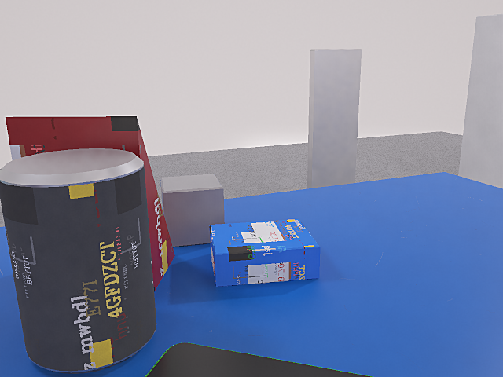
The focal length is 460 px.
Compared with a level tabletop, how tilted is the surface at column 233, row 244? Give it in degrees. Around 0 degrees
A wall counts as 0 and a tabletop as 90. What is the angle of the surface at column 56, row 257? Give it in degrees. Around 0 degrees
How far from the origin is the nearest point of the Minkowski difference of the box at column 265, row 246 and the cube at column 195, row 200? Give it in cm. Around 2 centimetres
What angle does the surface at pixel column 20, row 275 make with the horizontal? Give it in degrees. Around 90 degrees
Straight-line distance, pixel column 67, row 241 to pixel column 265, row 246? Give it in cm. Around 16 centimetres
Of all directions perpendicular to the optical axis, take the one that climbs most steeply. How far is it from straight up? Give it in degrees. Around 16 degrees
